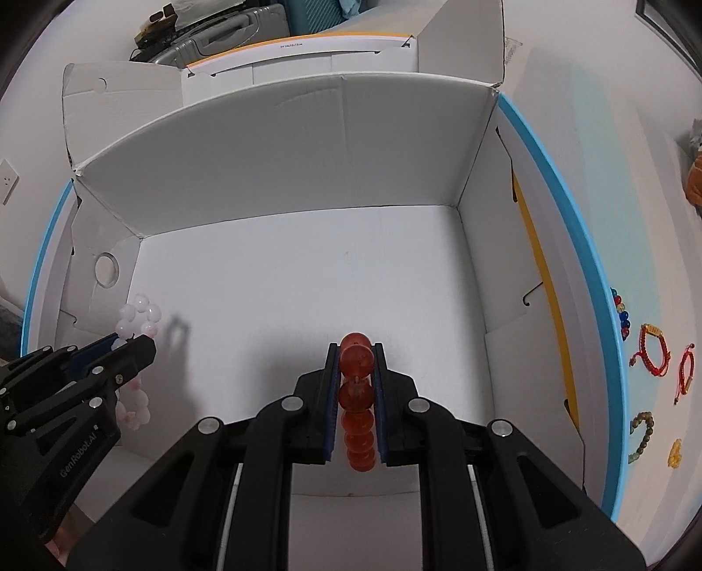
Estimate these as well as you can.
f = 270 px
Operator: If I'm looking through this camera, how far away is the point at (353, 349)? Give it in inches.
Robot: 4.0 inches.
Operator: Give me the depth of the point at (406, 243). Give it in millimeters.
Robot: 205 millimeters.
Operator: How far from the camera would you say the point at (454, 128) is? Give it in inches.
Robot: 5.6 inches.
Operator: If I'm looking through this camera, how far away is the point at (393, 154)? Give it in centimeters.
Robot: 16.7 centimeters.
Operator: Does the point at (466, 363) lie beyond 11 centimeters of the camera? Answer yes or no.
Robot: Yes.
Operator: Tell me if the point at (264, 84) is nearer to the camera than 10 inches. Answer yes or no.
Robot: Yes.
